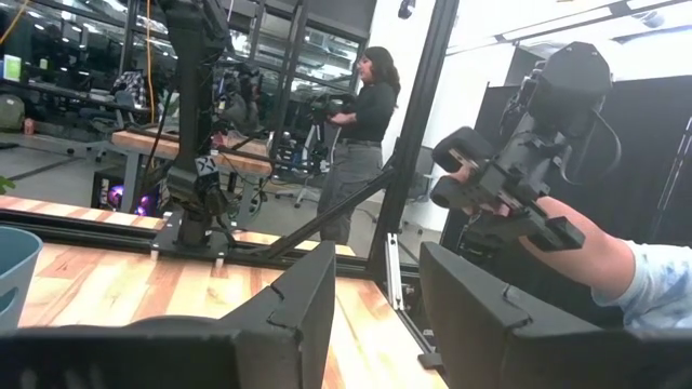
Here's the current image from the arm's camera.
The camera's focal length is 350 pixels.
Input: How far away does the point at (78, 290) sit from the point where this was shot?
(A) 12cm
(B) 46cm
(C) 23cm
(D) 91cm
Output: (B) 46cm
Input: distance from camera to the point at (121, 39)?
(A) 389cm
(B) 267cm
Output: (A) 389cm
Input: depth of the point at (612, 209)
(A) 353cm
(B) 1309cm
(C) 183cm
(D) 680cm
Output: (C) 183cm
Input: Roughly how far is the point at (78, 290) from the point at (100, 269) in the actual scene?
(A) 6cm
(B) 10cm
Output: (A) 6cm
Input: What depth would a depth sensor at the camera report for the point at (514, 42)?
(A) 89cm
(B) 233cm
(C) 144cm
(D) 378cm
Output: (D) 378cm
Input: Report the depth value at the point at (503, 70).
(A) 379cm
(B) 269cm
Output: (A) 379cm
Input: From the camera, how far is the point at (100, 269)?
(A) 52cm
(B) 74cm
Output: (A) 52cm
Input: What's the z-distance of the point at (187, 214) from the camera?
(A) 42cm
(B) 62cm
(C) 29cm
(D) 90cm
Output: (B) 62cm
